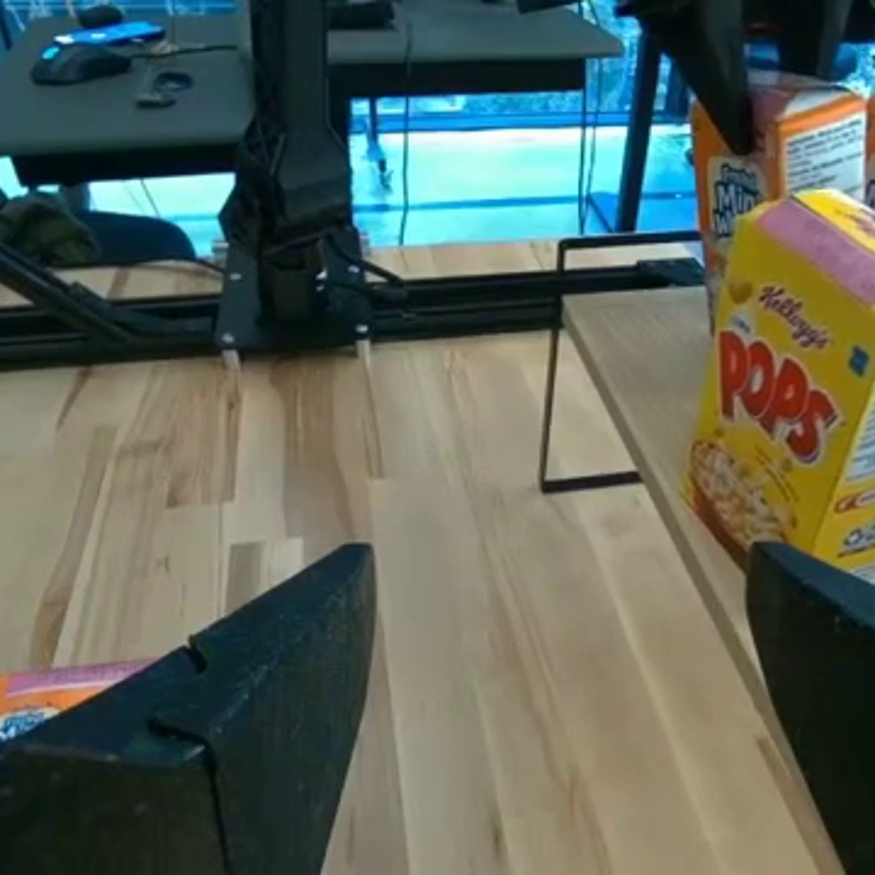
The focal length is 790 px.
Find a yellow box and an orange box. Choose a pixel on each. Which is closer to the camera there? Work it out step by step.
Yellow box: pixel (861, 319), depth ≈ 21.0 cm
Orange box: pixel (808, 110), depth ≈ 29.9 cm
Depths: 21.0 < 29.9
Answer: yellow box
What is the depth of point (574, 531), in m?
0.51
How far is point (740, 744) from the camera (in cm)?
39.8
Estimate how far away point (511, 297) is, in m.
0.73
